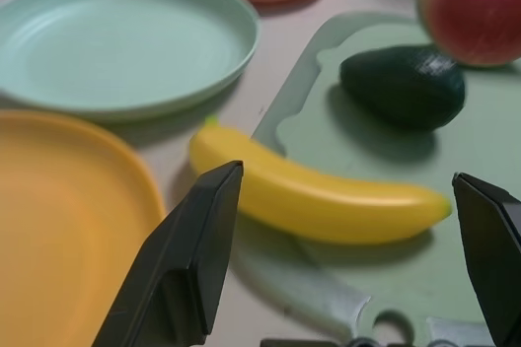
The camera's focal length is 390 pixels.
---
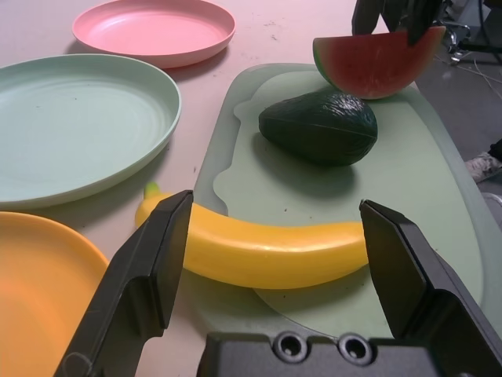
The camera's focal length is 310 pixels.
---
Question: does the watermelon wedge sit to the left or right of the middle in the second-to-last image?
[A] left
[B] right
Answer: [B]

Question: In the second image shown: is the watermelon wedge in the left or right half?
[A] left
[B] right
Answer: [B]

